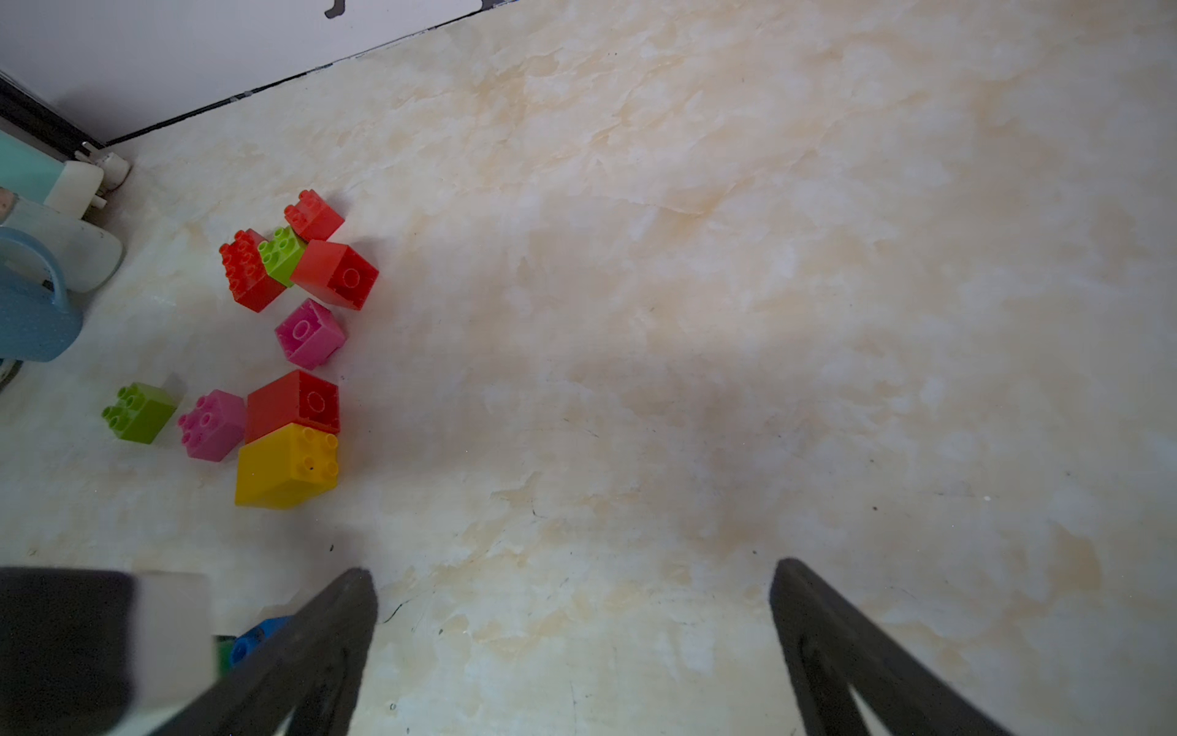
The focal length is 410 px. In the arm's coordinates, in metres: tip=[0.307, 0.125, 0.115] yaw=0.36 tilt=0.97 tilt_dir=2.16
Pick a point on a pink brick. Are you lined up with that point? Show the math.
Pink brick: pixel (309, 332)
Spot straight below the gripper: (647, 585)
Offset right in the image ~ -0.214 m
Offset up in the image ~ 0.137 m
Image right, in the arm's axes = (cos(yaw), sin(yaw)) = (cos(0.36), sin(0.36)) = (0.936, 0.352)
Image up, in the arm's axes = (-sin(yaw), cos(yaw)) = (-0.352, 0.936)
Move = offset right * image right + offset up * image up = -0.214 * (0.936, 0.352) + 0.137 * (-0.352, 0.936) = (-0.249, 0.053) m
New position = tip + move = (0.307, 0.125) + (-0.249, 0.053) = (0.058, 0.178) m
Distance to move = sqrt((-0.249)**2 + 0.053**2) = 0.255 m
Lined up (within 0.02 m)? 0.255 >= 0.02, so no
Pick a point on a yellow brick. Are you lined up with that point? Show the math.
Yellow brick: pixel (285, 465)
Spot straight below the gripper: (647, 585)
Offset right in the image ~ -0.191 m
Offset up in the image ~ 0.052 m
Image right, in the arm's axes = (cos(yaw), sin(yaw)) = (cos(0.36), sin(0.36)) = (0.936, 0.352)
Image up, in the arm's axes = (-sin(yaw), cos(yaw)) = (-0.352, 0.936)
Move = offset right * image right + offset up * image up = -0.191 * (0.936, 0.352) + 0.052 * (-0.352, 0.936) = (-0.197, -0.019) m
New position = tip + move = (0.307, 0.125) + (-0.197, -0.019) = (0.110, 0.106) m
Distance to move = sqrt((-0.197)**2 + (-0.019)**2) = 0.198 m
Lined up (within 0.02 m)? 0.198 >= 0.02, so no
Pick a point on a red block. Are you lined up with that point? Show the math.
Red block: pixel (293, 405)
Spot straight below the gripper: (647, 585)
Offset right in the image ~ -0.198 m
Offset up in the image ~ 0.085 m
Image right, in the arm's axes = (cos(yaw), sin(yaw)) = (cos(0.36), sin(0.36)) = (0.936, 0.352)
Image up, in the arm's axes = (-sin(yaw), cos(yaw)) = (-0.352, 0.936)
Move = offset right * image right + offset up * image up = -0.198 * (0.936, 0.352) + 0.085 * (-0.352, 0.936) = (-0.215, 0.010) m
New position = tip + move = (0.307, 0.125) + (-0.215, 0.010) = (0.092, 0.135) m
Distance to move = sqrt((-0.215)**2 + 0.010**2) = 0.215 m
Lined up (within 0.02 m)? 0.215 >= 0.02, so no
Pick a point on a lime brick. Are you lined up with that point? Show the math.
Lime brick: pixel (281, 256)
Spot straight below the gripper: (647, 585)
Offset right in the image ~ -0.266 m
Offset up in the image ~ 0.208 m
Image right, in the arm's axes = (cos(yaw), sin(yaw)) = (cos(0.36), sin(0.36)) = (0.936, 0.352)
Image up, in the arm's axes = (-sin(yaw), cos(yaw)) = (-0.352, 0.936)
Move = offset right * image right + offset up * image up = -0.266 * (0.936, 0.352) + 0.208 * (-0.352, 0.936) = (-0.322, 0.101) m
New position = tip + move = (0.307, 0.125) + (-0.322, 0.101) = (-0.015, 0.226) m
Distance to move = sqrt((-0.322)**2 + 0.101**2) = 0.337 m
Lined up (within 0.02 m)? 0.337 >= 0.02, so no
